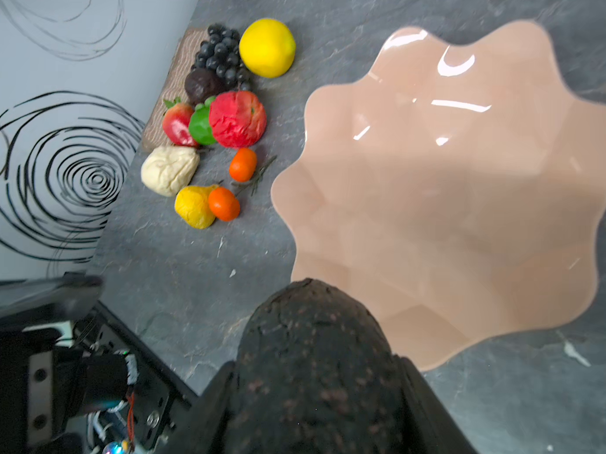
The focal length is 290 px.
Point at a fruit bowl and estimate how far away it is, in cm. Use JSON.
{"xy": [442, 197], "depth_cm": 26.2}
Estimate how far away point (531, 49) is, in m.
0.21
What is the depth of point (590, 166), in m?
0.18
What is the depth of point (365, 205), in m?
0.29
